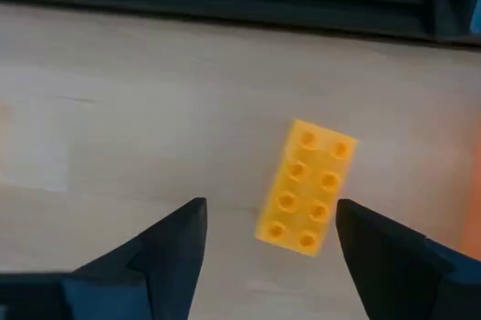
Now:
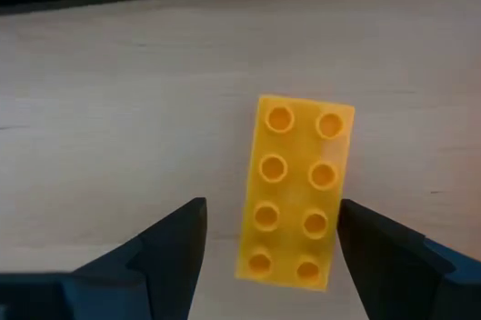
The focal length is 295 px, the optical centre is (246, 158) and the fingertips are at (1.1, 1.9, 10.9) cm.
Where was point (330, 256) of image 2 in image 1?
[324, 234]
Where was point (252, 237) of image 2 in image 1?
[274, 214]
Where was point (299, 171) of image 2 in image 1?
[314, 176]
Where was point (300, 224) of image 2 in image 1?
[308, 210]
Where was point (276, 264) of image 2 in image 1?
[287, 233]
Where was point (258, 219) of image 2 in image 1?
[281, 203]
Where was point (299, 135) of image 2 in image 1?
[318, 152]
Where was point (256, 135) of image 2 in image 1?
[289, 147]
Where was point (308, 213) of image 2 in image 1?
[315, 204]
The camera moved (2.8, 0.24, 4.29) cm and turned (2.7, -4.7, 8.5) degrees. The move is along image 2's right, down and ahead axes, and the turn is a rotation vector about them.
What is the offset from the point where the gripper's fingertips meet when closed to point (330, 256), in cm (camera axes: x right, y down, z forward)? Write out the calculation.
Match in image 1: (324, 234)
Lens distortion: small
Corrected for the turn = (324, 234) rotated by (-2.7, 4.7, -8.5) degrees = (364, 237)
Disparity in x = 364 - 330 = 34 px
Pixels from centre = 364 - 246 = 118 px
Depth = (focal length × move right - pixels from centre × move ahead) / disparity = (295 × 2.8 - 118 × 4.29) / 34 = (826 - 506.22) / 34 = 319.78 / 34 = 9.4 cm
Right of the camera = (x - centre x) × depth / focal length = (330 - 246) × 9.4 / 295 = 2.7 cm
Down from the camera = (y - centre y) × depth / focal length = (256 - 158) × 9.4 / 295 = 3.1 cm
Offset = (right, down, depth) - fingertips = (2.7, 3.1, 9.4) - (1.1, 1.9, 10.9) = (1.6, 1.2, -1.5) cm
Would the fingertips close on that exact spot? yes
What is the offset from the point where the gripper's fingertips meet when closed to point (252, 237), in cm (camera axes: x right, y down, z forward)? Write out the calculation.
Match in image 1: (274, 214)
Lens distortion: small
Corrected for the turn = (274, 214) rotated by (-2.7, 4.7, -8.5) degrees = (308, 223)
Disparity in x = 308 - 252 = 56 px
Pixels from centre = 308 - 246 = 62 px
Depth = (focal length × move right - pixels from centre × move ahead) / disparity = (295 × 2.8 - 62 × 4.29) / 56 = (826 - 265.98) / 56 = 560.02 / 56 = 10.0 cm
Right of the camera = (x - centre x) × depth / focal length = (252 - 246) × 10.0 / 295 = 0.2 cm
Down from the camera = (y - centre y) × depth / focal length = (237 - 158) × 10.0 / 295 = 2.7 cm
Offset = (right, down, depth) - fingertips = (0.2, 2.7, 10.0) - (1.1, 1.9, 10.9) = (-0.9, 0.8, -0.9) cm
Would the fingertips close on that exact spot? yes
